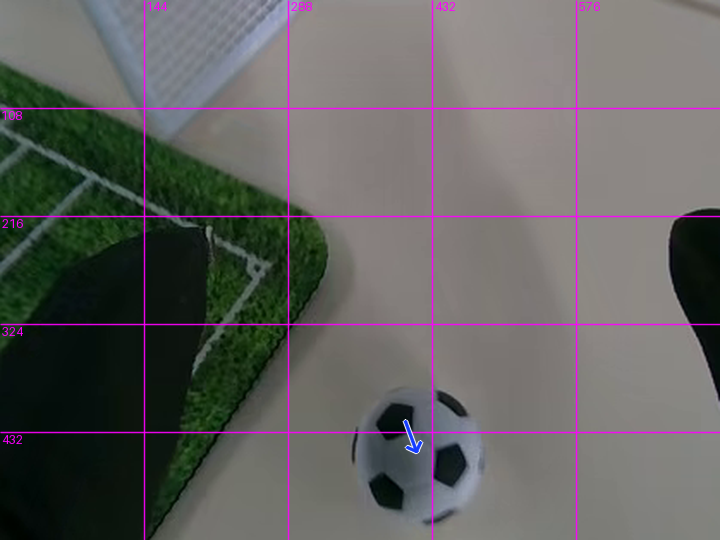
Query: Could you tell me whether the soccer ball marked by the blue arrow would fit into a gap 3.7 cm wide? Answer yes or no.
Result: Yes
